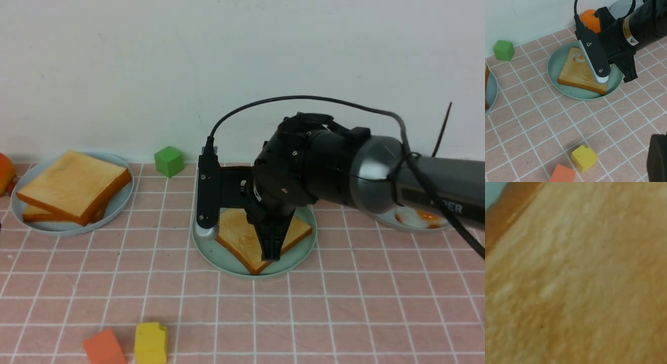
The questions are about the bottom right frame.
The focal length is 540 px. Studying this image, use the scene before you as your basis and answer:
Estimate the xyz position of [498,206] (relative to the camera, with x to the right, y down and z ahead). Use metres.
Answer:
(-0.022, -0.019, 0.153)

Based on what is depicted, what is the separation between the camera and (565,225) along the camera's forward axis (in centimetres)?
14.3

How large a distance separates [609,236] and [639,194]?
0.013 metres

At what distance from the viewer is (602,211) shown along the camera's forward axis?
14.5cm

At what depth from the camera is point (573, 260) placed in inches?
5.68

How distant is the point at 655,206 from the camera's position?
149mm

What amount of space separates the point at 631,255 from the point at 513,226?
3.3cm

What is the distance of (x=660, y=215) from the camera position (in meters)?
0.149

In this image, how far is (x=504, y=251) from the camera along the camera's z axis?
0.138 metres

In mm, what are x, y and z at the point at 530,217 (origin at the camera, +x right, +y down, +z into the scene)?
(-11, -14, 140)

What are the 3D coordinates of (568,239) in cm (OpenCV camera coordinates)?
(-0.2, -0.9, 14.3)

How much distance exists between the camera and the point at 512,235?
0.456 feet

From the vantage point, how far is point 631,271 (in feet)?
0.492

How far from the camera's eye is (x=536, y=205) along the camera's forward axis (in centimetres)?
14.0
